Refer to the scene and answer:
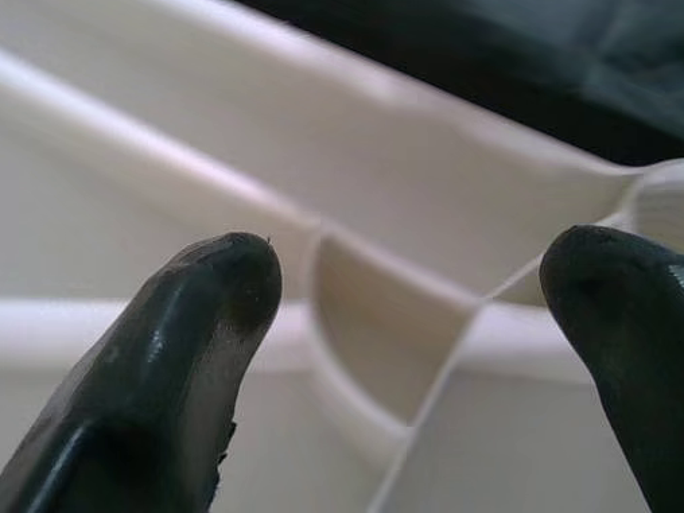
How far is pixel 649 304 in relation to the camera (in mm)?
69

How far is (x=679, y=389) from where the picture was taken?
64mm

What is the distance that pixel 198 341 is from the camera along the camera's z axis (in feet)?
0.22

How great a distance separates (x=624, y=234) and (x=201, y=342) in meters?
0.07

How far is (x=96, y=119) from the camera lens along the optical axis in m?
0.20

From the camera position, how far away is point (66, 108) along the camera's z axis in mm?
204

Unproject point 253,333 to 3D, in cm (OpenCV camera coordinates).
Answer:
(-1.5, 1.3, 9.5)

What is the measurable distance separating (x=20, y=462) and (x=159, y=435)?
0.01 metres

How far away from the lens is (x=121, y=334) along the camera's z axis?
2.59 inches

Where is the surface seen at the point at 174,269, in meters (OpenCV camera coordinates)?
(-0.024, 0.002, 0.079)

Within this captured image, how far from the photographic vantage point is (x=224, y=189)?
17.8 centimetres

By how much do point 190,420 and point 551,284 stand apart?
6.7 centimetres

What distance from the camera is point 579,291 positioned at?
0.09m

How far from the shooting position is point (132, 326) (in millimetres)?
67

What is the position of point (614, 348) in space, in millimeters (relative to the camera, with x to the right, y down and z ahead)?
(40, 13, 78)
